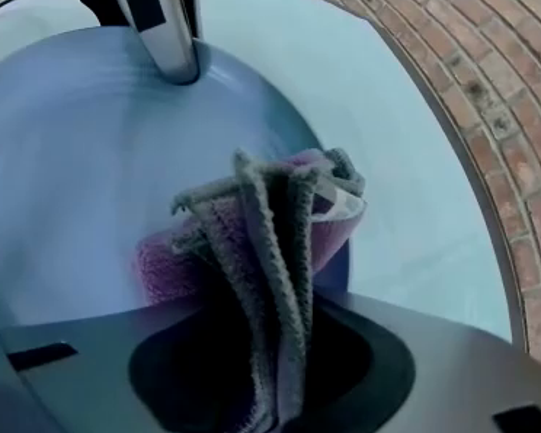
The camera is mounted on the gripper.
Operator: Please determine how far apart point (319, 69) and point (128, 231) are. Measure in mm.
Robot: approx. 262 millimeters
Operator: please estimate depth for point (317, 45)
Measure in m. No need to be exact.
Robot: approx. 0.25 meters
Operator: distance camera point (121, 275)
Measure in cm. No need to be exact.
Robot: approx. 10 centimeters
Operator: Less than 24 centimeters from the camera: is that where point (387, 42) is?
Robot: no
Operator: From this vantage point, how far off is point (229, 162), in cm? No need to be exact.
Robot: approx. 14 centimeters
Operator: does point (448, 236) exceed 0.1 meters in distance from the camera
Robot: yes
